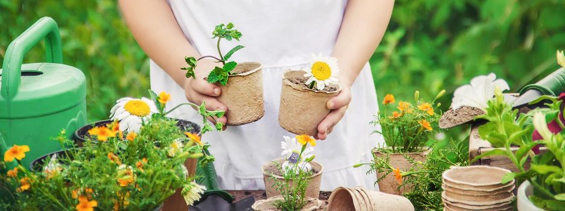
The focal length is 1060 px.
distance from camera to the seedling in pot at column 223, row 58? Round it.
around 1.4 m

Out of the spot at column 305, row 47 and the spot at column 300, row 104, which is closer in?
the spot at column 300, row 104

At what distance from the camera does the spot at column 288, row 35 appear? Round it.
around 1.6 m

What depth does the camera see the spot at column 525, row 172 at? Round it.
around 1.1 m

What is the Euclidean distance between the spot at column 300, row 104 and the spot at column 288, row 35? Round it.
around 0.2 m

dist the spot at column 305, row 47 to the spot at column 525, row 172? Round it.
around 0.6 m

